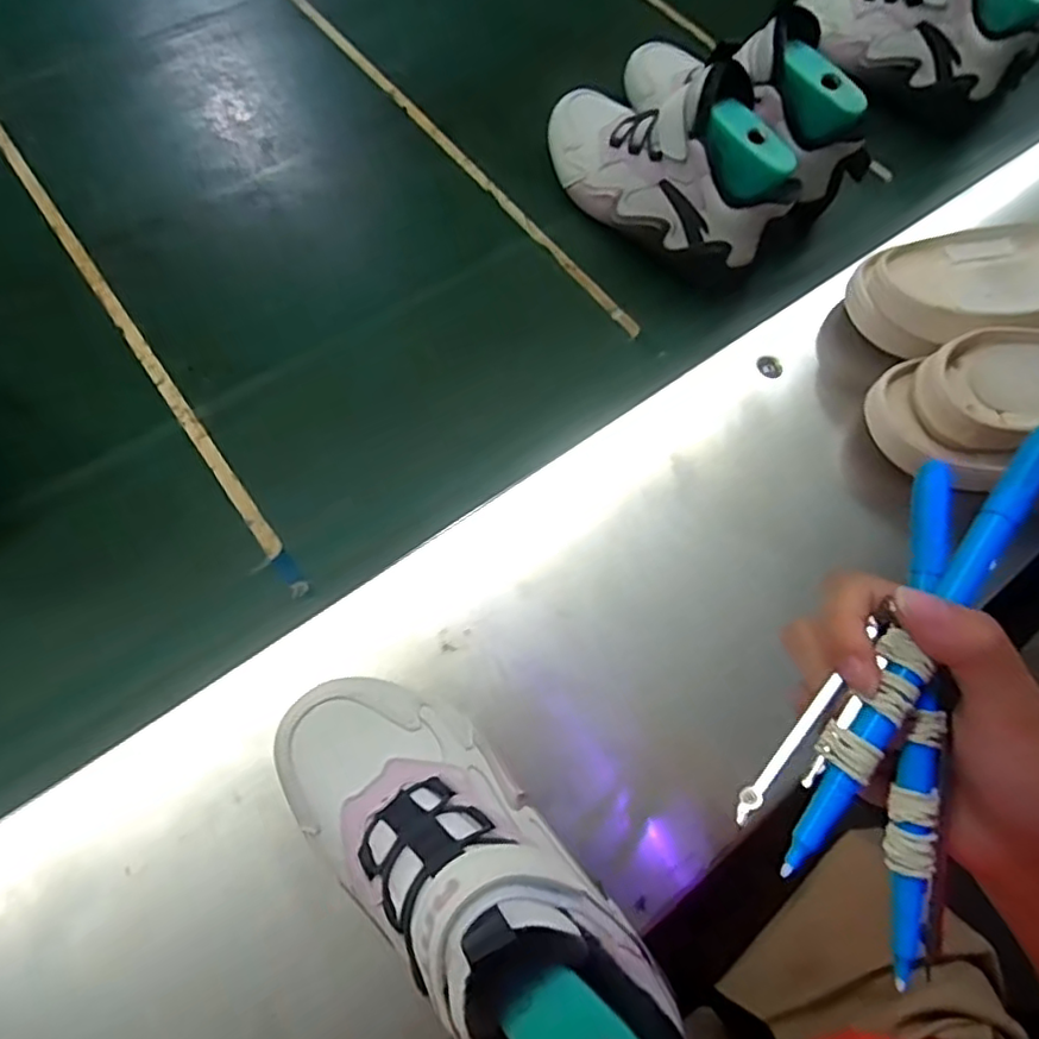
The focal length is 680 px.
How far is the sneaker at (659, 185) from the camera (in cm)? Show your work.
Edges: (550, 162), (798, 162)
Physical size across the line of sight ≈ 19.1 cm
Size in pixels = 798 - 550 = 248 px
Distance from the camera = focal length × physical size / size in pixels = 680 × 19.1 / 248 = 52.4 cm
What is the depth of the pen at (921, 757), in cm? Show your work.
Edges: (938, 460), (901, 992)
Physical size across the line of sight ≈ 17.5 cm
Size in pixels = √((938 - 901)² + (992 - 460)²) = 533 px
Distance from the camera = focal length × physical size / size in pixels = 680 × 17.5 / 533 = 22.3 cm
